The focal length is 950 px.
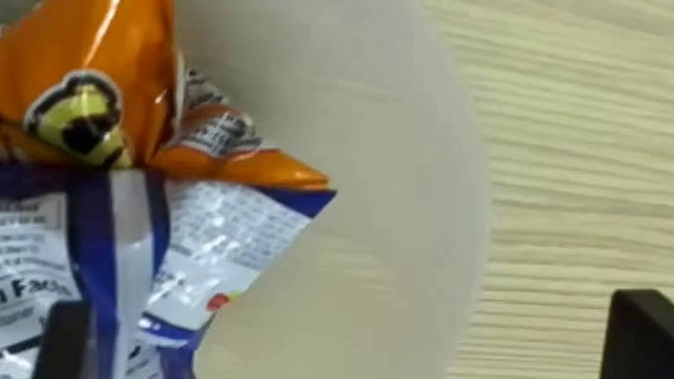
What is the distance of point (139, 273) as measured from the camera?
0.19 meters

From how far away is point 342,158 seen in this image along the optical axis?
0.27 metres

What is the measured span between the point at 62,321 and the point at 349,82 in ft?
0.45

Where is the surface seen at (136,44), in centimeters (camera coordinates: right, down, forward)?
(-4.1, -3.0, 19.2)

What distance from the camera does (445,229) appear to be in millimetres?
260

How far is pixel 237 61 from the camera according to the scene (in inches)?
10.54

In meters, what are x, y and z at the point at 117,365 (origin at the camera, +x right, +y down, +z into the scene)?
(-0.044, 0.035, 0.183)

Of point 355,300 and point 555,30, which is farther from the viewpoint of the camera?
point 555,30

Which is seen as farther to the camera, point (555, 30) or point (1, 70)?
point (555, 30)

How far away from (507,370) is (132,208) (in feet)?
0.78

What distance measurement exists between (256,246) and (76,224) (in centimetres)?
4.3

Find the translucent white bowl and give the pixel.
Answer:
[360, 287]

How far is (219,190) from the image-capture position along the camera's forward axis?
0.20 m

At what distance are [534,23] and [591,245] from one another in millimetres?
96

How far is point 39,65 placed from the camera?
0.19 m

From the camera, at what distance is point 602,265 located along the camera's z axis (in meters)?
0.38

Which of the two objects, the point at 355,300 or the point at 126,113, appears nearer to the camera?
the point at 126,113

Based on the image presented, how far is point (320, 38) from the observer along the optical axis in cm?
25.6

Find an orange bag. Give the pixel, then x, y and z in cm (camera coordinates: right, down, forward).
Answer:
(89, 75), at (-5.0, -2.3, 18.9)
